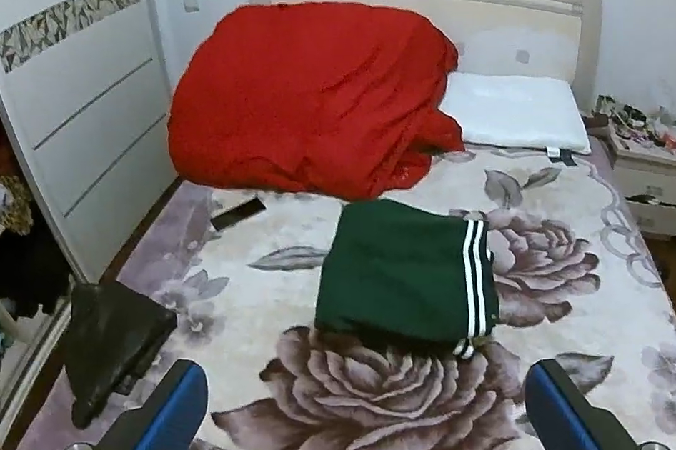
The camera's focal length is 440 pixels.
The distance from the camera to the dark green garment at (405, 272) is 29 inches.
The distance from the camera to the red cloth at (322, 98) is 44 inches.
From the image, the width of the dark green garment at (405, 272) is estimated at 12 inches.
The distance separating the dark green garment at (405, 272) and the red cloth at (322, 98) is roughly 23 inches.
